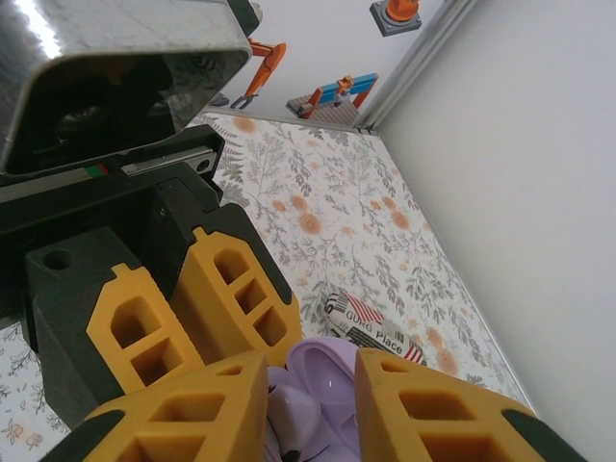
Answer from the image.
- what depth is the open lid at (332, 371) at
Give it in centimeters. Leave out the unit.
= 10.8
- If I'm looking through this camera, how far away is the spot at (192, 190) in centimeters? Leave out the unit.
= 12.1
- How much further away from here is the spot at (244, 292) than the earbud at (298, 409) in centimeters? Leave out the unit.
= 2.3
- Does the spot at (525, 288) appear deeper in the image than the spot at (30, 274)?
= Yep.
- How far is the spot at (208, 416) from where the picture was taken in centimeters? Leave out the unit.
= 7.4
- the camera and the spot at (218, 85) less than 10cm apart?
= Yep.
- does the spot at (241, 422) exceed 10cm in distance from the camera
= Nope.
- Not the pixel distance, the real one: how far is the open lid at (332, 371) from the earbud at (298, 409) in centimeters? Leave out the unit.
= 1.5
